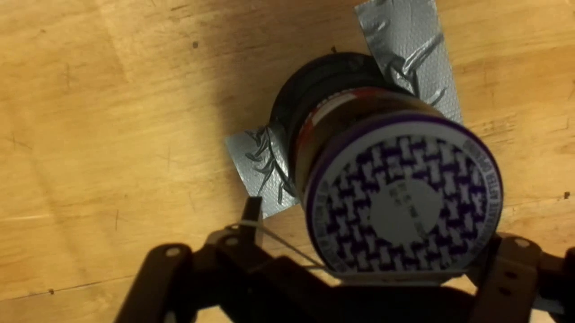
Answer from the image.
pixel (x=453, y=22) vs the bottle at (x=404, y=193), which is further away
Of pixel (x=453, y=22) and the bottle at (x=404, y=193), the one with the larger depth is pixel (x=453, y=22).

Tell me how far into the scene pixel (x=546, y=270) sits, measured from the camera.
Pixel (x=546, y=270) lies at roughly 110 millimeters from the camera.

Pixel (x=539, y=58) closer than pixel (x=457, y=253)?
No

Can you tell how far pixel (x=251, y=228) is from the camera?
The distance between the lens and pixel (x=251, y=228) is 128 millimeters.

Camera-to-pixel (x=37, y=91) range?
Looking through the camera, pixel (x=37, y=91) is about 226 millimeters away.

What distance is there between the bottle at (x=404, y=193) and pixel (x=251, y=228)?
The 3D distance between the bottle at (x=404, y=193) and pixel (x=251, y=228) comes to 59 millimeters.

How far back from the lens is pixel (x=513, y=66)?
Along the camera's viewing axis, pixel (x=513, y=66) is 219 millimeters out.

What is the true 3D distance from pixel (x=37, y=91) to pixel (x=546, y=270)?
The vector from pixel (x=37, y=91) to pixel (x=546, y=270) has a length of 295 millimeters.

